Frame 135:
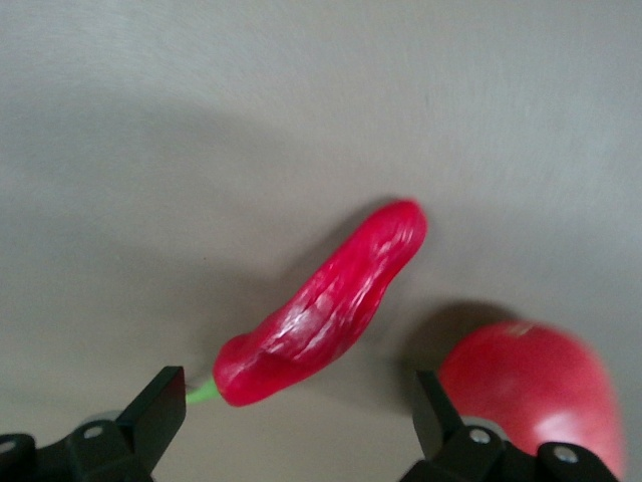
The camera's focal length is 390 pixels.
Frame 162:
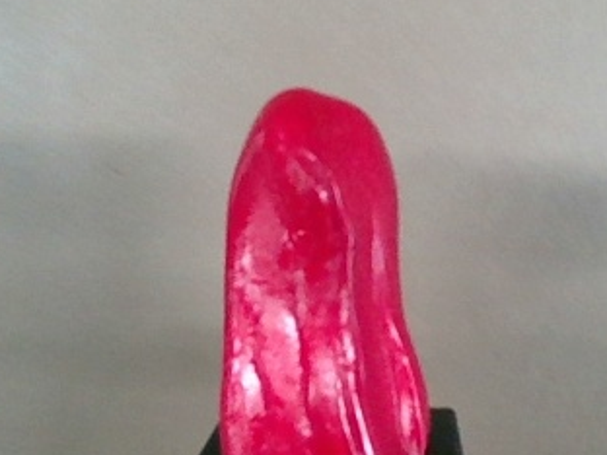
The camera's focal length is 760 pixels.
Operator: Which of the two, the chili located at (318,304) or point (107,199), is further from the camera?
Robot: Point (107,199)
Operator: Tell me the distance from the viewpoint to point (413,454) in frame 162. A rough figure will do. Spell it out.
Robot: One hundred thirty-three millimetres
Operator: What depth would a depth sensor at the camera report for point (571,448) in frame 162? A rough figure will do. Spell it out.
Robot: Two hundred sixty-nine millimetres
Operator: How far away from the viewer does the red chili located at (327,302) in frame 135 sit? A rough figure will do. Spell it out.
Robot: One hundred eighty-two millimetres
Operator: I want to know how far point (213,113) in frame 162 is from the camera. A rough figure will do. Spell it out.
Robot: Two hundred fifty-four millimetres
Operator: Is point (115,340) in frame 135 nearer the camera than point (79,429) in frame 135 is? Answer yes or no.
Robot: No
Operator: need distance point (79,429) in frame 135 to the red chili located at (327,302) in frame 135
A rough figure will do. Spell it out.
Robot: One hundred six millimetres
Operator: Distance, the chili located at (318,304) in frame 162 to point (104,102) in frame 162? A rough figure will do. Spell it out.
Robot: One hundred fifty-five millimetres
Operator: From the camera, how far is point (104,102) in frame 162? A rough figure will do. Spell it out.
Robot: Two hundred fifty-four millimetres
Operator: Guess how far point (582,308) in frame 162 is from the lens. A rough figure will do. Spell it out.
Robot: Two hundred sixty-two millimetres
